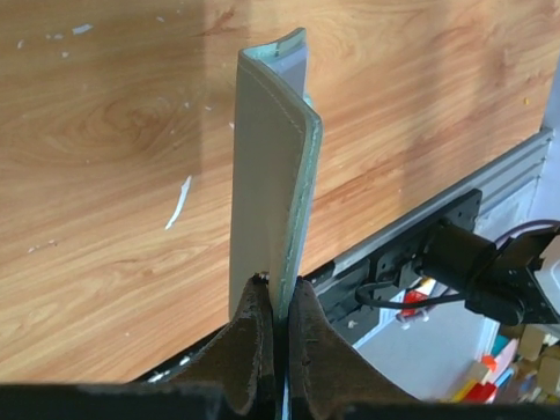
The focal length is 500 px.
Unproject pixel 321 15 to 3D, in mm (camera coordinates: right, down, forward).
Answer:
(25, -120, 312)

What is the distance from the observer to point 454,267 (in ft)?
1.625

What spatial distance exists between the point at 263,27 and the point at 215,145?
71 millimetres

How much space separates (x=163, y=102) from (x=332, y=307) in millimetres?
267

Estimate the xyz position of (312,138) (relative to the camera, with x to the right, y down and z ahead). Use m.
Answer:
(0.006, -0.014, 0.098)

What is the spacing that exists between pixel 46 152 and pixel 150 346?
14.7cm

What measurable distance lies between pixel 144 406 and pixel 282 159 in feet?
0.274

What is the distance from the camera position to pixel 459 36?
432 millimetres

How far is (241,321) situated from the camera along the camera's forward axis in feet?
0.346

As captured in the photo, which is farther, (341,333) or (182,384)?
(341,333)

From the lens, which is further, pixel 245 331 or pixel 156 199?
pixel 156 199

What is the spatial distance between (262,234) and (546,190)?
72.4cm

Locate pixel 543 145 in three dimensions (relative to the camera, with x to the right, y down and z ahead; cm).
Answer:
(37.0, -9.1, 69.8)

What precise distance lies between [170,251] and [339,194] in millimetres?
154

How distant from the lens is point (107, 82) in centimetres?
23.4

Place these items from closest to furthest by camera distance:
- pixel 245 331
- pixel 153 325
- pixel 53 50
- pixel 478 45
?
pixel 245 331 → pixel 53 50 → pixel 153 325 → pixel 478 45

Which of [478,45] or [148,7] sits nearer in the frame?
[148,7]

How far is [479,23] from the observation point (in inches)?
17.58

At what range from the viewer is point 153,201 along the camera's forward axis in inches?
10.91

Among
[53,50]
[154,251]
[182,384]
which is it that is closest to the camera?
[182,384]

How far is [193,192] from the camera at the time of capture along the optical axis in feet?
0.965

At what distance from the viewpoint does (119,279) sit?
281mm

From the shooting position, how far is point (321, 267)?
425 mm
